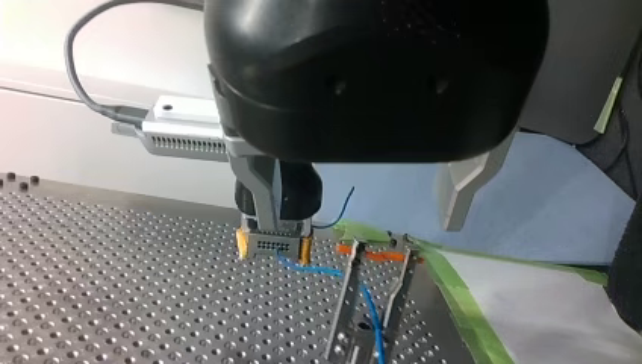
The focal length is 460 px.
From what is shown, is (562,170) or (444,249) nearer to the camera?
(444,249)

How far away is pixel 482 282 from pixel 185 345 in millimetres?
401

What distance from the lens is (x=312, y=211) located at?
379 millimetres

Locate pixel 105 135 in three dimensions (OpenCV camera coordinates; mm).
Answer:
(-506, -139, 1058)

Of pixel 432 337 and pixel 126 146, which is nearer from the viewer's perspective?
pixel 432 337

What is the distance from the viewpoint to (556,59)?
109.7cm

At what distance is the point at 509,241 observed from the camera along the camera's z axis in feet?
2.610

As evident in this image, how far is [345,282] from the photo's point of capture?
0.207m

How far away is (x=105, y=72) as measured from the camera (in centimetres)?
108.4

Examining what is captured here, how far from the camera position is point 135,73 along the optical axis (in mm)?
1096

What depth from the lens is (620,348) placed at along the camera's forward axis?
1.777 feet

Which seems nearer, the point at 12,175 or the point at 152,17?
the point at 12,175

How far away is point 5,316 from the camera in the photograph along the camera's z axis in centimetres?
35.7

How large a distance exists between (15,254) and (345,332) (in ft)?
1.252

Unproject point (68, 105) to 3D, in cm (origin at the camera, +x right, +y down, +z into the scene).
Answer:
(-57.2, -20.2, 102.7)

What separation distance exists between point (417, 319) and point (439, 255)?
0.684 ft

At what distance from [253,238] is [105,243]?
8.18 inches

